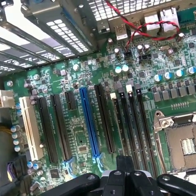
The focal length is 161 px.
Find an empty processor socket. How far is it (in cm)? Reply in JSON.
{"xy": [189, 143], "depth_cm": 20.0}
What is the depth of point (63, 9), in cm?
11.0
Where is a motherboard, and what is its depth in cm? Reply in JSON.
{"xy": [75, 134], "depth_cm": 21.9}
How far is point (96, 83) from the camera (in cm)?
21.4
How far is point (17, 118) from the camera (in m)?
0.229
